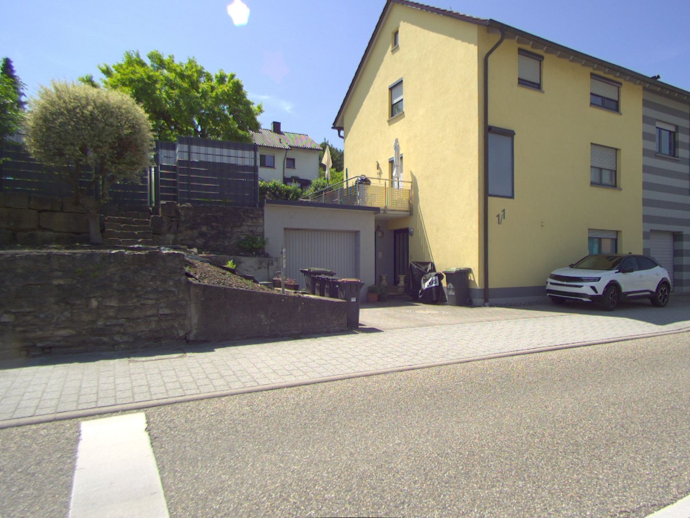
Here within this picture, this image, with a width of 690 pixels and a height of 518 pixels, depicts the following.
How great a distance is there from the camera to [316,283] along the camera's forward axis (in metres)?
9.20

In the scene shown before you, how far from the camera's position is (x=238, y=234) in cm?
1163

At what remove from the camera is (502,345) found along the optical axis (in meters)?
6.92

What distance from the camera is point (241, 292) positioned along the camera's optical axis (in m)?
6.98

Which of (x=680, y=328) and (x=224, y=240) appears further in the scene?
(x=224, y=240)

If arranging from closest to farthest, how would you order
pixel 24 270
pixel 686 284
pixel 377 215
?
pixel 24 270
pixel 377 215
pixel 686 284

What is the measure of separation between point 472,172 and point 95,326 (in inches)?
396

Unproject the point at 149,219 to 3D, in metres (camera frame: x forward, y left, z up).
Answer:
(10.69, 4.84, 0.93)

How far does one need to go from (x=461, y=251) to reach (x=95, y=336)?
970 centimetres

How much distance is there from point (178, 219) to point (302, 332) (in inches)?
215

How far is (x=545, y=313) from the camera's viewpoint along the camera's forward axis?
10.3 metres

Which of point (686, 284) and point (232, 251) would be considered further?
point (686, 284)

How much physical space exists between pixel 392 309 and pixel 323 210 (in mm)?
3738

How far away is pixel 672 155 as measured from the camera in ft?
56.3

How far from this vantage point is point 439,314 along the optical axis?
10126 millimetres

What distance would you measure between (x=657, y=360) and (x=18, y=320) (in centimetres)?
897

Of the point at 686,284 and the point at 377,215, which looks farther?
the point at 686,284

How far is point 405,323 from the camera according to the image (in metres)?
8.62

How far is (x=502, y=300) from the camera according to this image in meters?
12.6

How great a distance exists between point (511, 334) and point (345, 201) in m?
8.31

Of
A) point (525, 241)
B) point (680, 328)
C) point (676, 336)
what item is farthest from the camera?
point (525, 241)

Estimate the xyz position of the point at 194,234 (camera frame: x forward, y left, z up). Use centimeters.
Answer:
(1110, 389, 60)

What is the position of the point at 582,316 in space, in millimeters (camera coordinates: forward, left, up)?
(9916, -5639, -1305)
